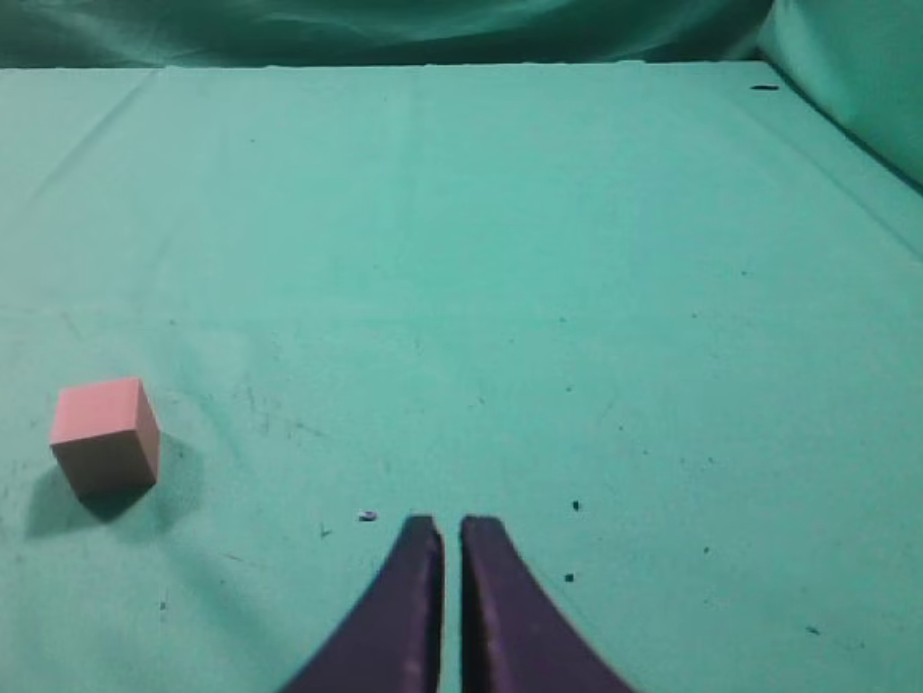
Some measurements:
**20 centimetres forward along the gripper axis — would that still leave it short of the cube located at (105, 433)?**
Nope

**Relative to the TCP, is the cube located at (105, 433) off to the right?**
Nope

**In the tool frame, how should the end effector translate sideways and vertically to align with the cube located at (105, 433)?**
Left by 11.9 centimetres; down by 6.9 centimetres

